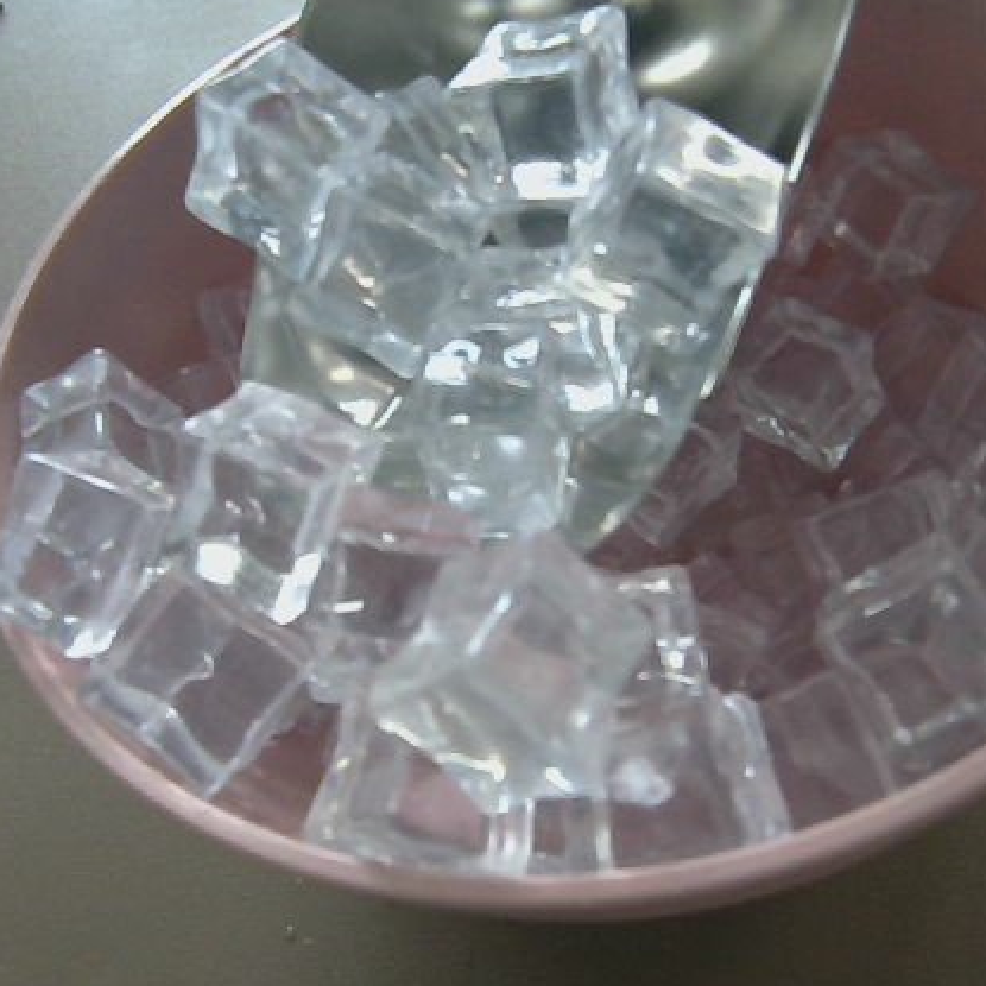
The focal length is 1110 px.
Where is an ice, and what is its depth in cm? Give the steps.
Pixel: (198, 680)
Edge pixels: (129, 618), (271, 733)
Apparent size = √((271 - 129)² + (733 - 618)²) = 183 px
Physical size ≈ 2.8 cm
Distance = focal length · physical size / apparent size = 1110 · 2.8 / 183 = 17.0 cm
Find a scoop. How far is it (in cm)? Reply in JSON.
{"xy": [732, 39], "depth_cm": 18.3}
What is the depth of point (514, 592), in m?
0.134
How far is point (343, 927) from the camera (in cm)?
22.8
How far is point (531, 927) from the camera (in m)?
0.220
